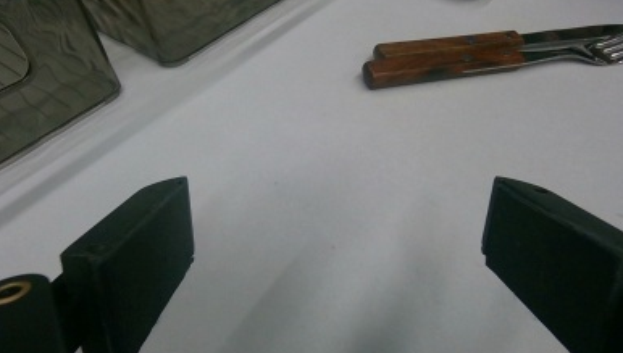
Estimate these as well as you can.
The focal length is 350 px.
the spot at column 233, row 144 distance from lens: 17.2 cm
the spot at column 523, row 7 distance from lens: 26.5 cm
the spot at column 573, row 116 distance from lens: 19.0 cm
the spot at column 0, row 249 distance from lens: 13.4 cm
the spot at column 601, row 18 distance from lens: 25.4 cm
the spot at column 447, row 0 distance from lens: 27.0 cm
range the spot at column 601, row 18 to the spot at column 523, row 7: 5.2 cm
Euclidean the spot at column 447, row 0–the spot at column 0, row 249: 31.2 cm
